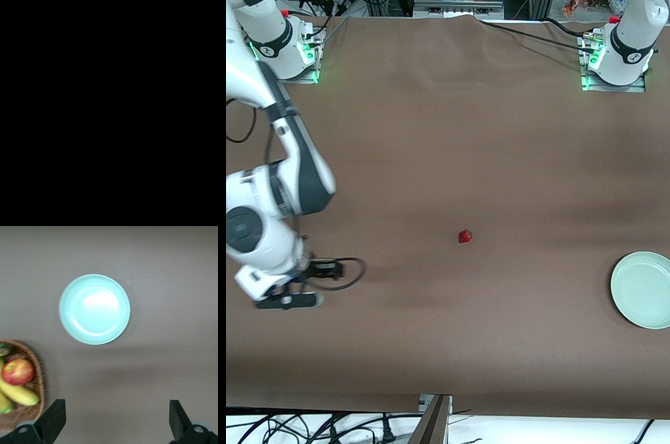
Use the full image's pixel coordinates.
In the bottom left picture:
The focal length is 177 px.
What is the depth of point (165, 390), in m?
0.556
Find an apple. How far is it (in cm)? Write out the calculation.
Position in the image: (17, 371)
Edges: (17, 358), (17, 385)
Span in pixels = 385 − 358 = 27 px
True span ≈ 7.1 cm
Depth = focal length × true span ÷ span in pixels = 177 × 7.1 ÷ 27 = 46.5 cm
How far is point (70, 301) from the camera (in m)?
0.502
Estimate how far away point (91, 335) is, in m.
0.518
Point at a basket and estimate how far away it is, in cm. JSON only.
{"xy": [38, 382], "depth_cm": 51.9}
